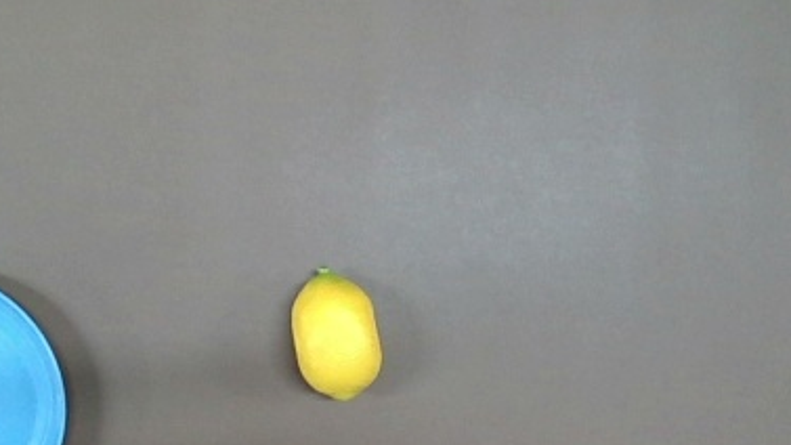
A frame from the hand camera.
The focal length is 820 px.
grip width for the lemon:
57 millimeters.
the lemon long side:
92 millimeters.
